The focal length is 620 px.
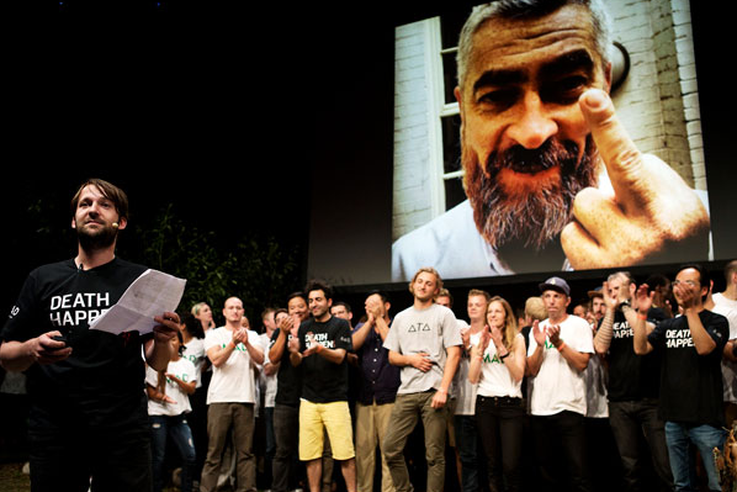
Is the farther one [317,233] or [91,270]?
[317,233]

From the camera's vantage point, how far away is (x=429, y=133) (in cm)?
735

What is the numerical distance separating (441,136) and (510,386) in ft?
12.0

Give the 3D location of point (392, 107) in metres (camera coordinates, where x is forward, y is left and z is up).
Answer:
(7.75, -0.30, 1.72)

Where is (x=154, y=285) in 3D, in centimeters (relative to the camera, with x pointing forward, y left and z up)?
(202, 69, -13)

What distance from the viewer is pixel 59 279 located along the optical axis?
2190 mm

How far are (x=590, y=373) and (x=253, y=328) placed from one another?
4822 millimetres

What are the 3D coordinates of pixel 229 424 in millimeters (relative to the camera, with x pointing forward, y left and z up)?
(5006, 1113, -1436)

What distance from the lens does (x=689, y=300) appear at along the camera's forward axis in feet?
11.8

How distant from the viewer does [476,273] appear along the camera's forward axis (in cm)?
679

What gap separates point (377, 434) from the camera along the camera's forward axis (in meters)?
5.23

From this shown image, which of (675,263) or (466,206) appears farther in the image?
(466,206)

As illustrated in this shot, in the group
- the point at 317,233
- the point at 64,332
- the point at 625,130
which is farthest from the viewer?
the point at 317,233

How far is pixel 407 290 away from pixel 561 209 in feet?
6.78

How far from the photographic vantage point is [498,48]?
272 inches

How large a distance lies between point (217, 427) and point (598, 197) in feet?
13.7

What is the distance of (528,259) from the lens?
256 inches

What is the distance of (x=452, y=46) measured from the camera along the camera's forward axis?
726 centimetres

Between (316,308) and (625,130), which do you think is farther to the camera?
(625,130)

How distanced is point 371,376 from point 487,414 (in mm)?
1159

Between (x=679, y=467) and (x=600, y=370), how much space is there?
104 cm

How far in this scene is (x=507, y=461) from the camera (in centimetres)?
424

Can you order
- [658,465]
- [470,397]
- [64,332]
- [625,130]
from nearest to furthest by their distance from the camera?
[64,332]
[658,465]
[470,397]
[625,130]
